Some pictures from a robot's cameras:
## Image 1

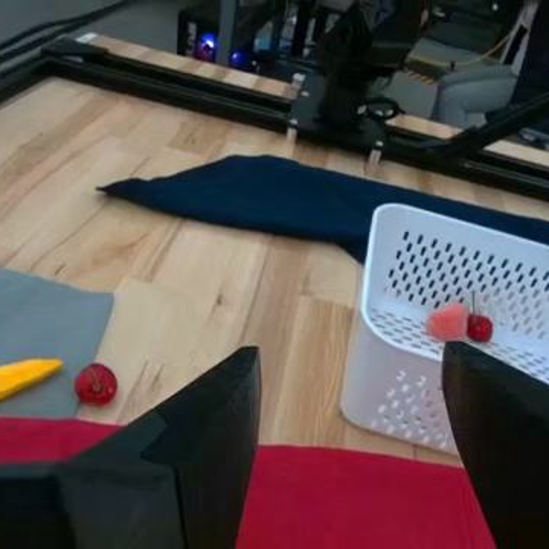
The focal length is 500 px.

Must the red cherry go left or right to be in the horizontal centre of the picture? right
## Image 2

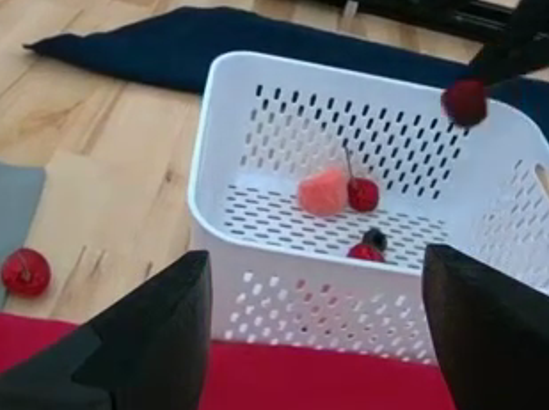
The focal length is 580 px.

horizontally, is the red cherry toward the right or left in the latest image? left
